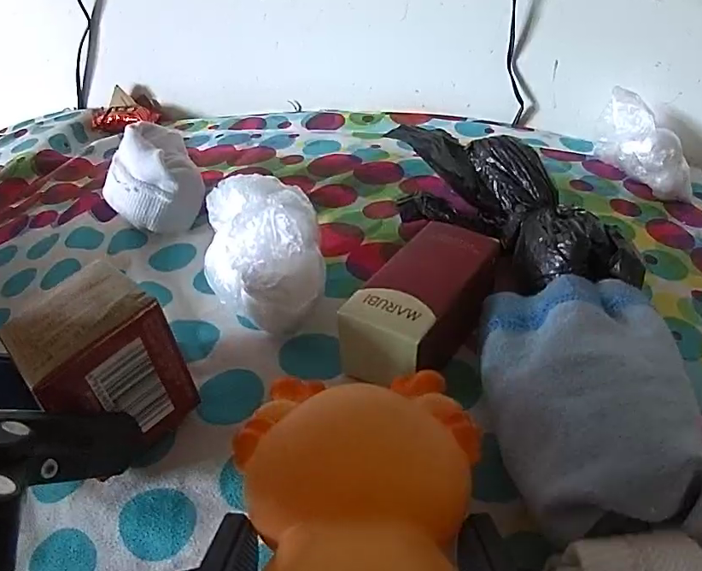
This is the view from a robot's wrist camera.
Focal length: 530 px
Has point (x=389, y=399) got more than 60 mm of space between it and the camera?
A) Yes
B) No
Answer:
A)
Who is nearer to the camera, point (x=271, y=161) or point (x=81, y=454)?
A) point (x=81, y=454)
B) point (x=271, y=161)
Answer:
A)
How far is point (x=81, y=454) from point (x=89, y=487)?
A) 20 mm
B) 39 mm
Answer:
B)
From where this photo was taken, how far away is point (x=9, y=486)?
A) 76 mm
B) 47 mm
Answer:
A)
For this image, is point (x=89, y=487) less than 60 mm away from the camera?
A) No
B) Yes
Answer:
A)
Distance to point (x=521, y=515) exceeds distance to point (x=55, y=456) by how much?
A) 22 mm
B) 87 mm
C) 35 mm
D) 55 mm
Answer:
A)
